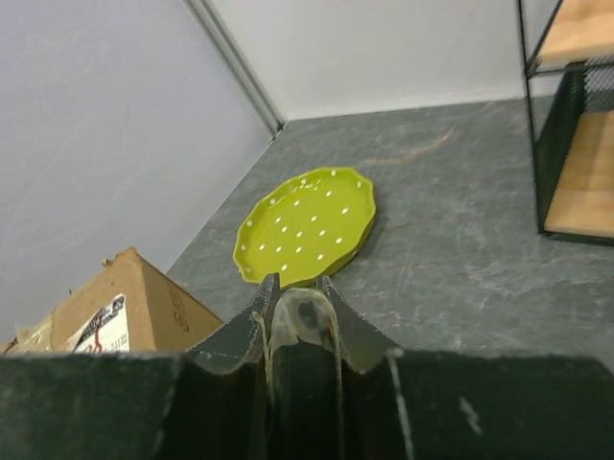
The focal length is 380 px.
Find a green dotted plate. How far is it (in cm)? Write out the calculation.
Pixel: (310, 225)
Edges: (233, 255), (374, 202)
Size in pixels = √((374 - 233)² + (255 - 202)²) = 151 px
Physical size ≈ 19.2 cm
Depth = focal length × physical size / size in pixels = 380 × 19.2 / 151 = 48.3 cm
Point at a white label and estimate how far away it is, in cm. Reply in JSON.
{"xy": [106, 333], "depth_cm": 21.2}
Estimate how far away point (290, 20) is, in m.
0.586
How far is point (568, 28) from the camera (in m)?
0.229
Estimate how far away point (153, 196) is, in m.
0.632
